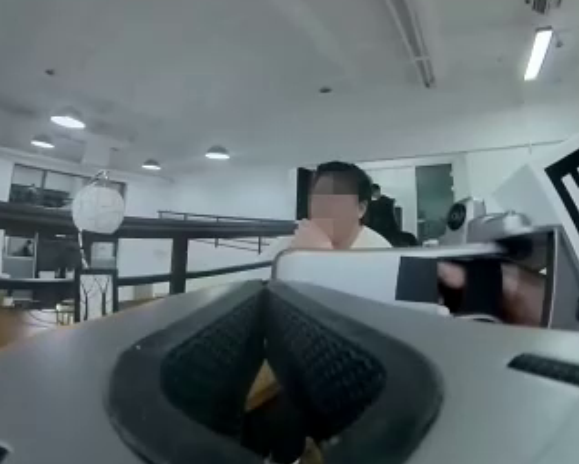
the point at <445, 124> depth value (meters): 4.213
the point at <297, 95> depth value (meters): 4.465
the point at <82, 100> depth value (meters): 3.950
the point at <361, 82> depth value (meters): 4.081
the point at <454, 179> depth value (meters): 4.480
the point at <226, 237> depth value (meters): 1.347
